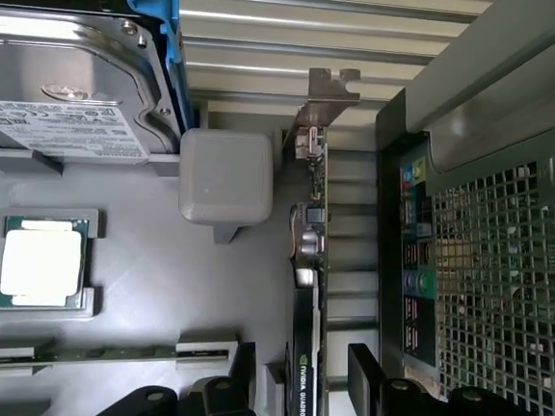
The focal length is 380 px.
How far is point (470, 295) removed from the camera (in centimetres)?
18.4

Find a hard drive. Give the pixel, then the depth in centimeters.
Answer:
(58, 84), 13.3 centimeters

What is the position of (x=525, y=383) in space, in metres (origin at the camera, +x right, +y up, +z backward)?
(0.098, -0.069, -0.148)

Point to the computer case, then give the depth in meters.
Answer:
(487, 266), 0.174 meters

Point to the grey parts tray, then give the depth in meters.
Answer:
(158,295), 0.235 meters

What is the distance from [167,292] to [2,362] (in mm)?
91

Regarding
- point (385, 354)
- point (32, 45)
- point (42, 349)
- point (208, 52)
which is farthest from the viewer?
point (208, 52)

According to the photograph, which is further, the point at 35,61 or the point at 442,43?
the point at 442,43

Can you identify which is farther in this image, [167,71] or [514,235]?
[514,235]

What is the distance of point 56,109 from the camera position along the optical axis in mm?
153

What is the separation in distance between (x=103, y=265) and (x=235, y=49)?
0.570 feet

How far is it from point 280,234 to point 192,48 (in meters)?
0.146

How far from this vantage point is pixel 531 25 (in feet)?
0.447

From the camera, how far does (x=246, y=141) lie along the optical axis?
0.114m

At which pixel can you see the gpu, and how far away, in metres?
[307,237], 0.182 metres

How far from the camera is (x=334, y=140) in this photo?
0.275m

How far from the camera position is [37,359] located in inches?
7.87

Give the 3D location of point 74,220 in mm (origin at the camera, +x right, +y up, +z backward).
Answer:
(-121, -7, -223)

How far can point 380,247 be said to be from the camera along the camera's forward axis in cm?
26.2

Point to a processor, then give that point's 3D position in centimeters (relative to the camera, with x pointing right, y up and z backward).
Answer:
[44, 264], at (-13.3, -3.2, -21.3)

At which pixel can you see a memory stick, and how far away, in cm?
(102,354), 21.1 cm

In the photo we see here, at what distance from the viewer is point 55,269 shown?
214 millimetres

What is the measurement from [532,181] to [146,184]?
0.207m
